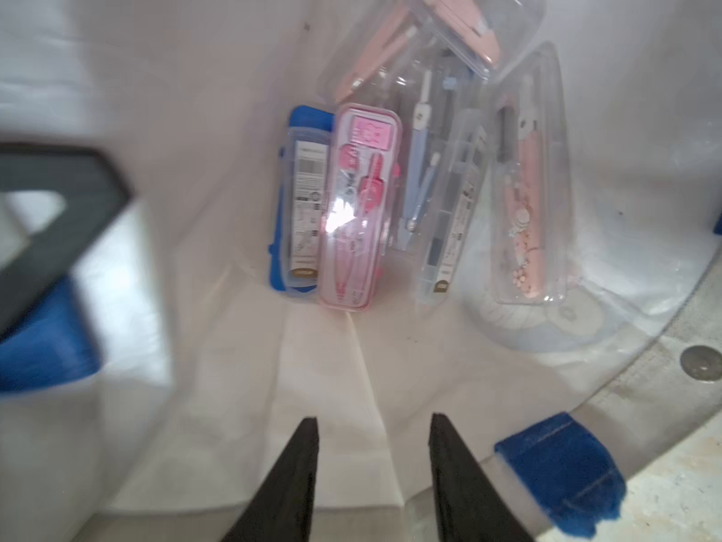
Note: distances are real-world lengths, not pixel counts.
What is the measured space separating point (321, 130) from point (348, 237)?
75 mm

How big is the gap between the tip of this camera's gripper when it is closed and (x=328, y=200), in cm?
16.7

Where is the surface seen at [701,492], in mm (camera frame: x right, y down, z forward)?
(186, 113, 163)

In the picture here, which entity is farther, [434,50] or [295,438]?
[434,50]

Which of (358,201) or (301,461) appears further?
(358,201)

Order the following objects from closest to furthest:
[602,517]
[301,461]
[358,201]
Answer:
[301,461] → [602,517] → [358,201]

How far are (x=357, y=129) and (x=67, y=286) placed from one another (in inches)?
6.73

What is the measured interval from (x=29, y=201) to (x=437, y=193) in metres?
0.204

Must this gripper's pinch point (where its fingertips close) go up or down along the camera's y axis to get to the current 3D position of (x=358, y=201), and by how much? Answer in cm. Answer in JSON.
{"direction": "up", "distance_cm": 9.8}

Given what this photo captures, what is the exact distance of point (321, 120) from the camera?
22.0cm

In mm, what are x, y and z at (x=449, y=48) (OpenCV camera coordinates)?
(58, -136, 197)

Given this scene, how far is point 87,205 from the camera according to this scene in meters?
0.082

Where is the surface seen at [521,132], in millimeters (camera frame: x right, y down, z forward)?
(99, -80, 185)

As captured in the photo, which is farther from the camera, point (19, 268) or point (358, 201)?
point (358, 201)

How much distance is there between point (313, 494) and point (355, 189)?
0.175 meters

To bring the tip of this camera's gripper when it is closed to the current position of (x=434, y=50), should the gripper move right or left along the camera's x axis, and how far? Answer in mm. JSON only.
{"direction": "right", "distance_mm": 47}

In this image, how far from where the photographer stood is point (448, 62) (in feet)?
0.660

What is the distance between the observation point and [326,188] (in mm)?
225

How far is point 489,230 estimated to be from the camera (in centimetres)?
21.4

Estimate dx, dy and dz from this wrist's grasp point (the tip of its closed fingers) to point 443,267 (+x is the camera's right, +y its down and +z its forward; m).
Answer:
(0.061, -0.052, 0.135)

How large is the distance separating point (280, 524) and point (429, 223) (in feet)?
0.643

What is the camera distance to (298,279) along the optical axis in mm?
262

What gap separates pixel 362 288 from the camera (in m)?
0.252

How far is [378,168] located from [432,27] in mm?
87

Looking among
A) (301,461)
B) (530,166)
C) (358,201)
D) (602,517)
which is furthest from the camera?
(358,201)

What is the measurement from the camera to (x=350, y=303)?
0.853 feet

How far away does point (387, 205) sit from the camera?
22.5cm
